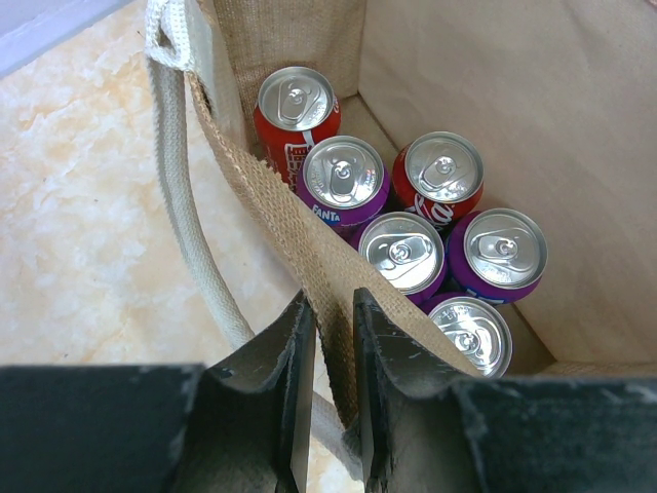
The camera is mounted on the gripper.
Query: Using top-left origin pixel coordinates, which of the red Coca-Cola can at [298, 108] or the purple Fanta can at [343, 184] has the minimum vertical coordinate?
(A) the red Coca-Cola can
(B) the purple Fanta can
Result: A
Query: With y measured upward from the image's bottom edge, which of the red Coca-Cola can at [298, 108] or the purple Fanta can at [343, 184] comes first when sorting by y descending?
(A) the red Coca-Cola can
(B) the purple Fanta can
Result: A
